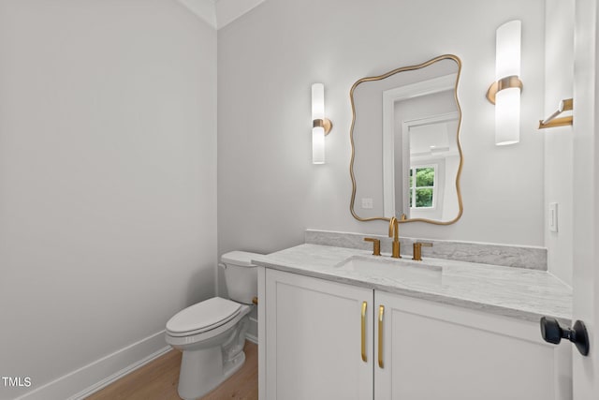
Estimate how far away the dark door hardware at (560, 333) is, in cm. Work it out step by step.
Edges: (540, 322), (589, 340)
True size ≈ 9.9 cm
Size in the image = √((589 - 540)² + (340 - 322)²) = 52 px
Focal length ≈ 250 px
Distance = focal length × true size / size in the image = 250 × 9.9 / 52 = 47.6 cm
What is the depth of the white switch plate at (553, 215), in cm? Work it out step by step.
Edges: (553, 202), (553, 232)
True size ≈ 11.4 cm
Size in the image = 232 - 202 = 30 px
Distance = focal length × true size / size in the image = 250 × 11.4 / 30 = 95.0 cm
